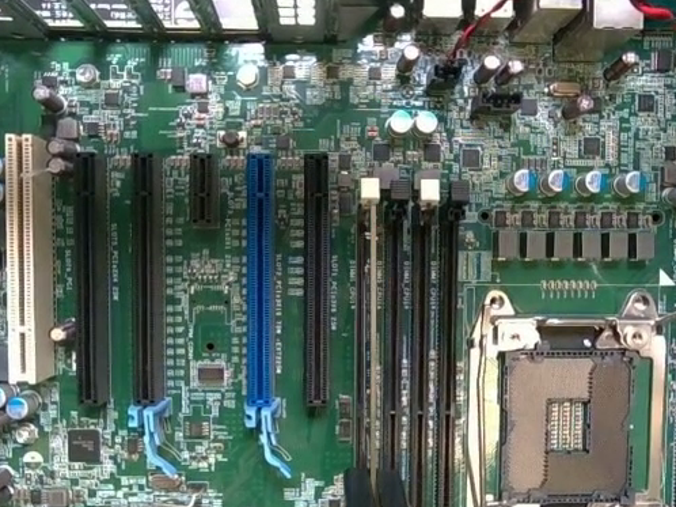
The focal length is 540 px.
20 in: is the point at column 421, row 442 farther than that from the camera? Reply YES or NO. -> NO
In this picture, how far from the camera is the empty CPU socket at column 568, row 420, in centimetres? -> The empty CPU socket at column 568, row 420 sits about 20.2 cm away.
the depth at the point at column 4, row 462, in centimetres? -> Roughly 19.4 cm from the viewpoint.
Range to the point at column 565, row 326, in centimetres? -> The camera is 20.3 cm from the point at column 565, row 326.
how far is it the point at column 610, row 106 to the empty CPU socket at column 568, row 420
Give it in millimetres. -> Straight line: 121 mm.
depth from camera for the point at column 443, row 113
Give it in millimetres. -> Its depth is about 205 mm.
